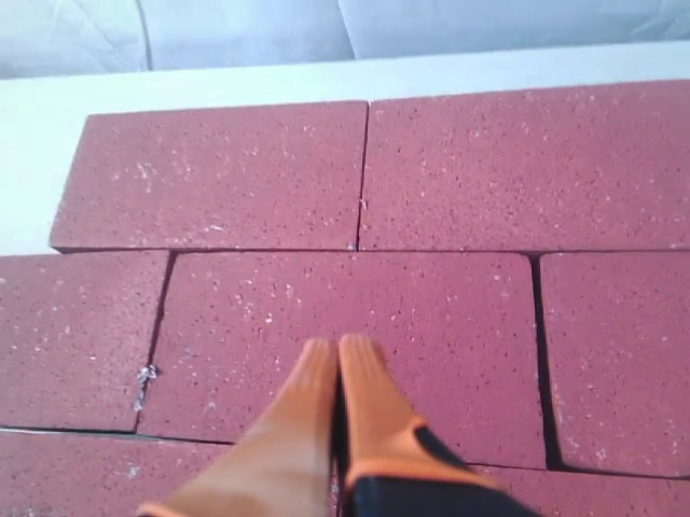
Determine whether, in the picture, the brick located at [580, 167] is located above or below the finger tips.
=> above
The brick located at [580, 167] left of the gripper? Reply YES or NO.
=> NO
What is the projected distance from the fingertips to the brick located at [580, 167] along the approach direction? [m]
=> 0.223 metres
